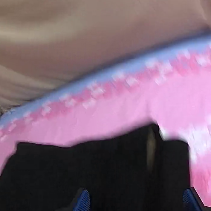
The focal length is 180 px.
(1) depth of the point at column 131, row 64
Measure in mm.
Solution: roughly 600 millimeters
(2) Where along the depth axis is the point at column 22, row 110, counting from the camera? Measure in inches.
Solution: roughly 29.6 inches
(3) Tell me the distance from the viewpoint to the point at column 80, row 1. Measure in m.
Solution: roughly 0.444 meters
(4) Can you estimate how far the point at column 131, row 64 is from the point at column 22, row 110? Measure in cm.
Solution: roughly 49.5 centimeters
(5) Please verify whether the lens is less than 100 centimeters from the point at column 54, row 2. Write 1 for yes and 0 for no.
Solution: 1
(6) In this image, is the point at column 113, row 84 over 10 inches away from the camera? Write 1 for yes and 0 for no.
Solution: 1
